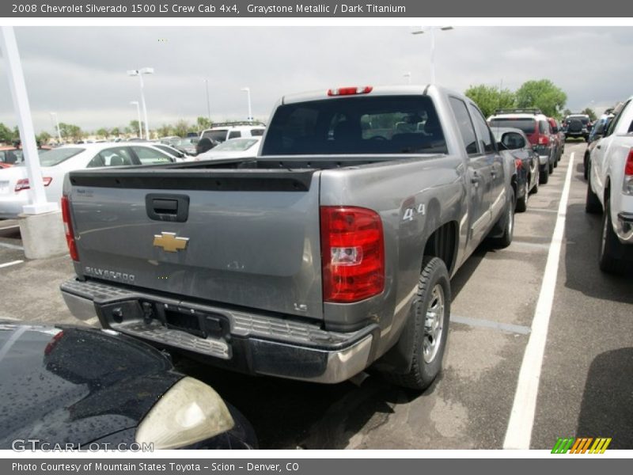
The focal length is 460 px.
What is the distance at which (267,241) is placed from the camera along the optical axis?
221cm

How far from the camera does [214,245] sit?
2.37 metres

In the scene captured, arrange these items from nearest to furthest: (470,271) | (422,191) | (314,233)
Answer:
(314,233), (422,191), (470,271)

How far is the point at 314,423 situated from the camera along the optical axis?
2.81 metres

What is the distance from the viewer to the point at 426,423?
2.75m

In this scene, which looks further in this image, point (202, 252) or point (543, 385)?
point (543, 385)

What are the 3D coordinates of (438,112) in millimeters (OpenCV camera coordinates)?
(966, -985, 3621)

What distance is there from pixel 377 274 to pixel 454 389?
4.55 feet

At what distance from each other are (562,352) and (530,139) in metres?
9.94

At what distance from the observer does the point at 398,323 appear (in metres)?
2.47

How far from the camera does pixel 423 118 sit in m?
3.75

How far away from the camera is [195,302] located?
2566 millimetres

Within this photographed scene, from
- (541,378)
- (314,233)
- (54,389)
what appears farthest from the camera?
(541,378)

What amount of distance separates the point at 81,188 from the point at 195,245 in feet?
3.40

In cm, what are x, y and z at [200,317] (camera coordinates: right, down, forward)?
(-62, 43, 247)

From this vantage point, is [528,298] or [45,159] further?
[45,159]

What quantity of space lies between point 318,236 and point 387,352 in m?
0.97

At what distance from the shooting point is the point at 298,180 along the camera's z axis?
6.85ft

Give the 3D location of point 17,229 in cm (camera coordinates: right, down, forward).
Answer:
(-613, -15, 938)

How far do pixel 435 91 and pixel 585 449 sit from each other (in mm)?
2667

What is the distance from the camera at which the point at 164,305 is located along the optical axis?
2.63 m

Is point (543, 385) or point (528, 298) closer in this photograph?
point (543, 385)

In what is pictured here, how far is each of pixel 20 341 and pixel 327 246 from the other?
1470 mm
